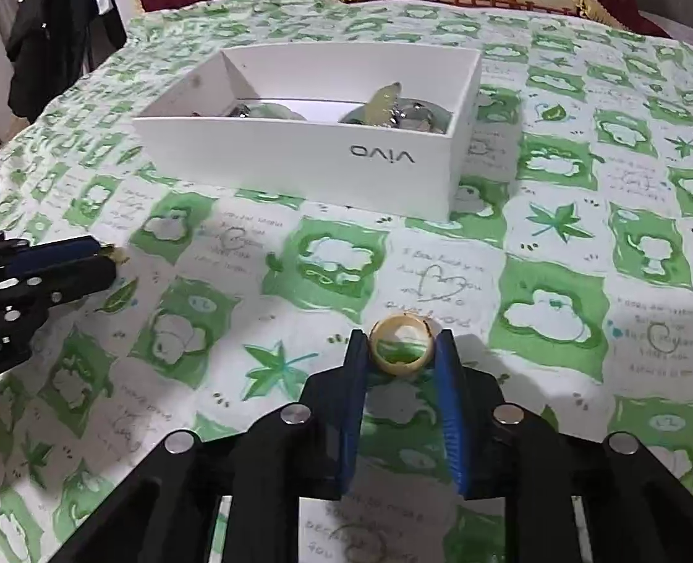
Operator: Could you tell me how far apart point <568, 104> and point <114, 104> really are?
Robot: 42.3 cm
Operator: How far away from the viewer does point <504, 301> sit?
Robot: 13.3 cm
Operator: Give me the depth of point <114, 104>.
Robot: 31.9 cm
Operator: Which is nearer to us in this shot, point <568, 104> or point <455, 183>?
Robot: Point <455, 183>
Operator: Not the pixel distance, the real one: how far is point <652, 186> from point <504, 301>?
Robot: 11.8 cm
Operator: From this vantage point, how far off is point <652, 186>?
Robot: 14.8 cm
